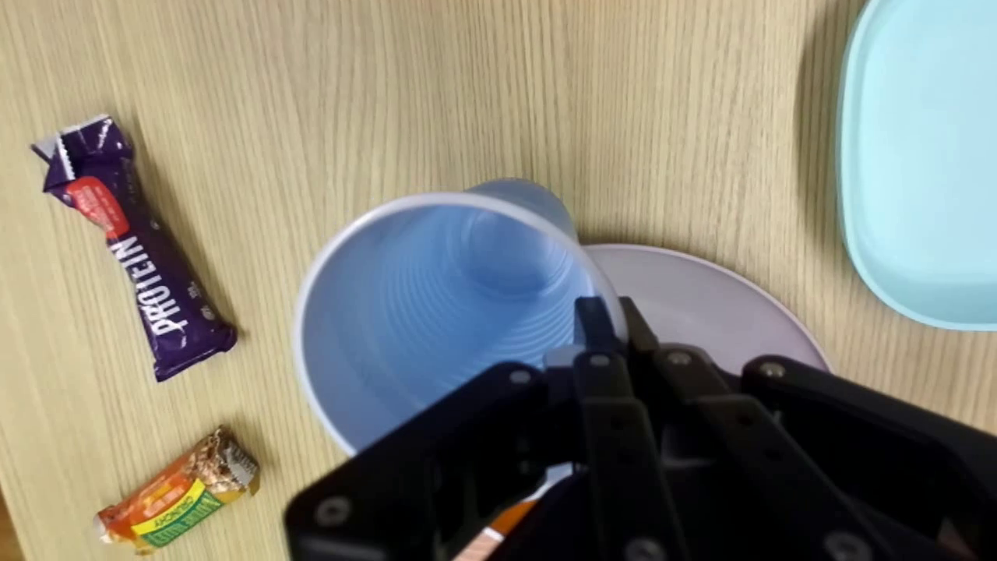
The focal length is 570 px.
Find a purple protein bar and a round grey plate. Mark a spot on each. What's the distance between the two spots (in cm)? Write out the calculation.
Purple protein bar: at (91, 181), depth ~ 29.9 cm
Round grey plate: at (707, 310), depth ~ 31.1 cm
Difference in the image plane ~ 33.4 cm
Depth difference = 31.1 - 29.9 = 1.2 cm
Distance = sqrt(difference in the image plane**2 + depth difference**2) = sqrt(33.4**2 + 1.2**2) = 33.4 cm
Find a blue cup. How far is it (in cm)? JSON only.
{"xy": [448, 279], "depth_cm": 25.0}
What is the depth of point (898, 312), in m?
0.286
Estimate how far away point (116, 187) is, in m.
0.311
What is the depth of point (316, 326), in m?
0.172
